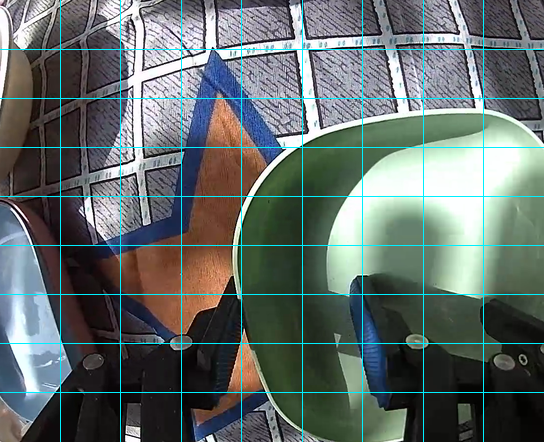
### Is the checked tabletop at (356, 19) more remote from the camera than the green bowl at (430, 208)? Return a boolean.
True

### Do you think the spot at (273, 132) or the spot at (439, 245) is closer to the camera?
The spot at (439, 245), I think.

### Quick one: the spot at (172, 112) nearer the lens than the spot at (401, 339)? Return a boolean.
False

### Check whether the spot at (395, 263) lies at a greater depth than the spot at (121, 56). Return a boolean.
False

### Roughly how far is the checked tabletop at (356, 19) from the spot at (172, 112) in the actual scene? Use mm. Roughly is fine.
Approximately 103 mm.

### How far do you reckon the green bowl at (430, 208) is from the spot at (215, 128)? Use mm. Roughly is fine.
About 102 mm apart.

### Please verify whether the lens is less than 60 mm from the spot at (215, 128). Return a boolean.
False

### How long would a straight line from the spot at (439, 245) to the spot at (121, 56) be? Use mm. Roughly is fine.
Just about 190 mm.

